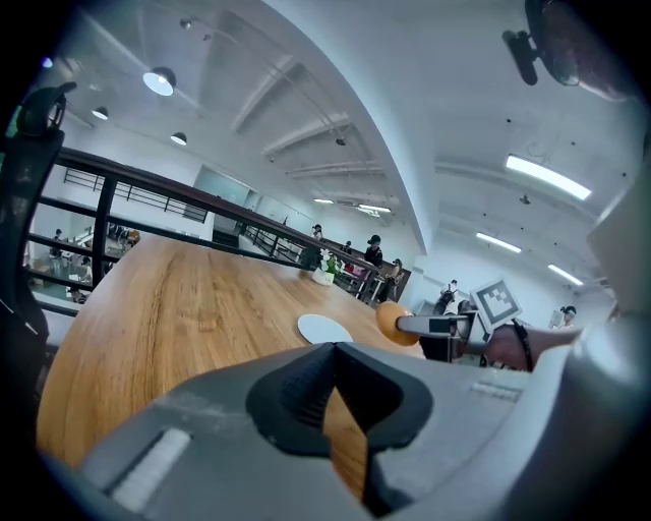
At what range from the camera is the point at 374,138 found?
1.207 m

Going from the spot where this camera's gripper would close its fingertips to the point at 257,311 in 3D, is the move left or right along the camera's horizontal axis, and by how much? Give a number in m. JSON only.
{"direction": "left", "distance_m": 0.179}

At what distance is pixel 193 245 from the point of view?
52.8cm

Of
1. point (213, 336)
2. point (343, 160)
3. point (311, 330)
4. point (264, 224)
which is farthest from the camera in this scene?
point (343, 160)

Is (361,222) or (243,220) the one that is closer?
(243,220)

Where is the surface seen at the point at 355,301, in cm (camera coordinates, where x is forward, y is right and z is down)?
(81.1, 14.7, 21.0)

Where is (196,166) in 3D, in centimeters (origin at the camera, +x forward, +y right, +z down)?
(383.6, -456.8, -336.6)

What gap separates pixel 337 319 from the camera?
19.87 inches

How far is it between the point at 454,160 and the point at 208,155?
683.2 centimetres

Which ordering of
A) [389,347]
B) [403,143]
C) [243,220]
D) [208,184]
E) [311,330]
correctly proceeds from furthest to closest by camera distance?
[208,184], [403,143], [243,220], [389,347], [311,330]

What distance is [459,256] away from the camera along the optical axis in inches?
154.98

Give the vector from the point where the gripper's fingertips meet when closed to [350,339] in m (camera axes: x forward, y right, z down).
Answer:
(0.278, 0.052, 0.153)

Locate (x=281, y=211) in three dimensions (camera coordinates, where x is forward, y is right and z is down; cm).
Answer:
(580.3, -187.4, -206.9)

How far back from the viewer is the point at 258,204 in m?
5.621

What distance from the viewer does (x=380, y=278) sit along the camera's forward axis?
4701 millimetres

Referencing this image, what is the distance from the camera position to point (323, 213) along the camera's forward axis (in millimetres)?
6280

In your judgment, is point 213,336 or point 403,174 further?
point 403,174

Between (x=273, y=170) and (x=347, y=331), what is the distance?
671.3 cm

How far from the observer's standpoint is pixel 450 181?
8.481 ft

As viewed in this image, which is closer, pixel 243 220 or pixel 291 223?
pixel 243 220

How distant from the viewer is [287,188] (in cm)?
579.5

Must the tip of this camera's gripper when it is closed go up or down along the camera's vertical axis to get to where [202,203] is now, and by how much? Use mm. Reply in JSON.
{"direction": "up", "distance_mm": 334}

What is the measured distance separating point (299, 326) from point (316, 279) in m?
0.507

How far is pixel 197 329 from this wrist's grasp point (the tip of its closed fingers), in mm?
254

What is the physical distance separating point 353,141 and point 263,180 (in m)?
3.976

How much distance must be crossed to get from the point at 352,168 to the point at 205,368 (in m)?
4.692

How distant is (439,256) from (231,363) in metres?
5.532
